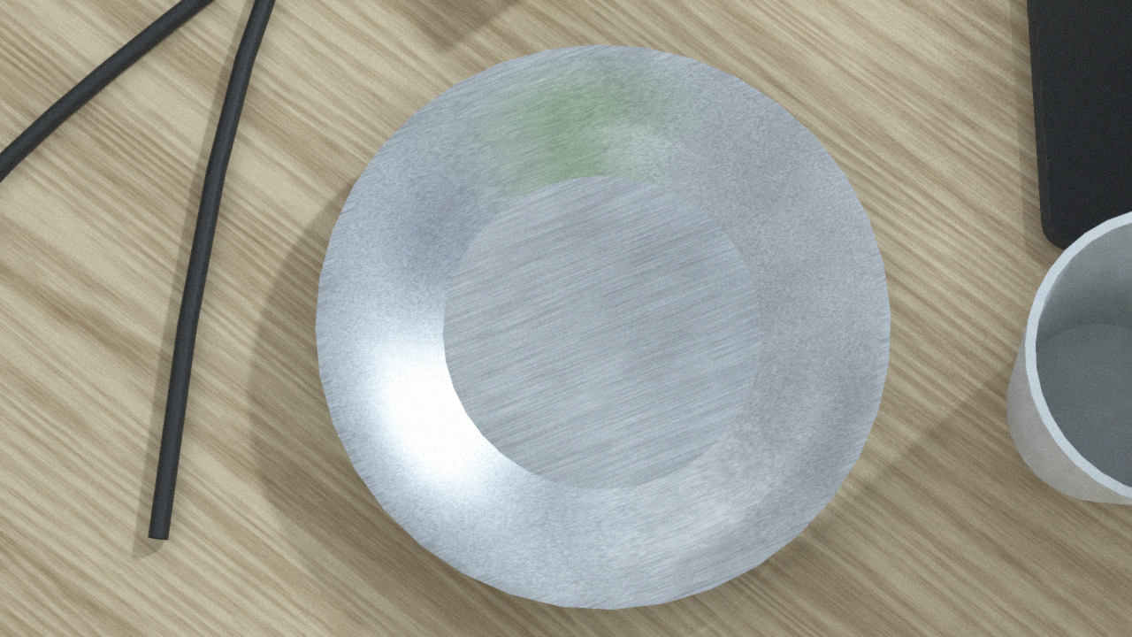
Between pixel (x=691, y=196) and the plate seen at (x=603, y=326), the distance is 2 inches.
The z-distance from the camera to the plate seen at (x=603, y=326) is 30 inches.
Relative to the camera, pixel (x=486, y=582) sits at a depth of 28 inches.
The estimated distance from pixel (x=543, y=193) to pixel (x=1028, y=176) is 6 inches.
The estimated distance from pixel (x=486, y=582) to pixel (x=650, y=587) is 2 inches.
